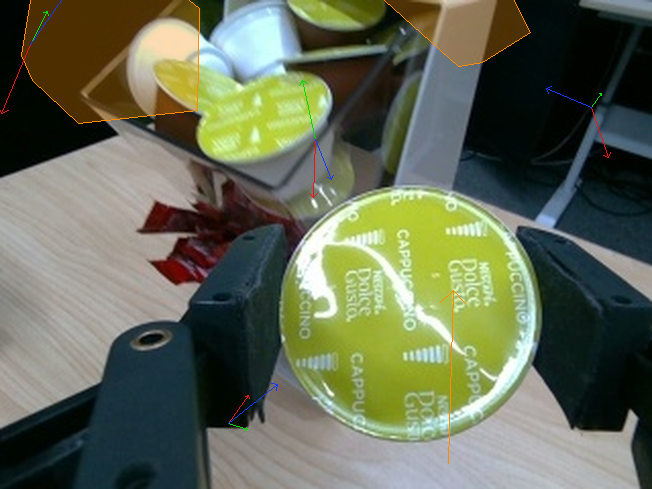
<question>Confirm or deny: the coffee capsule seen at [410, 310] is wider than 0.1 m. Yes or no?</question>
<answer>no</answer>
